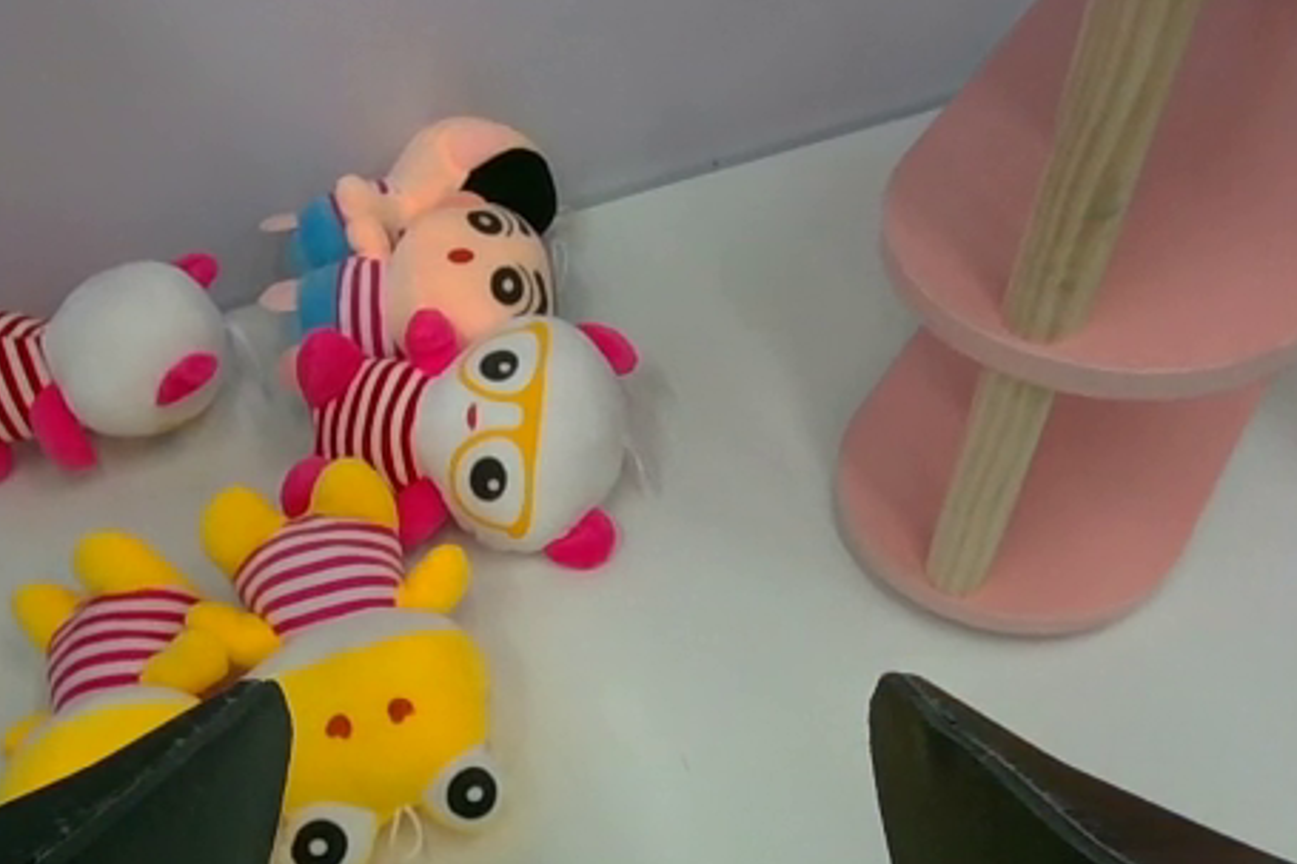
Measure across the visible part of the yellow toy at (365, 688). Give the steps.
Physical size: about 16.4 cm
Edges: (299, 515), (418, 826)
Apparent size = sqrt((418 - 299)^2 + (826 - 515)^2) = 333 px
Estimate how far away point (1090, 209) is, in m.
0.36
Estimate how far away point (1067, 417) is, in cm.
60.5
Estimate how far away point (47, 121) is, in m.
0.66
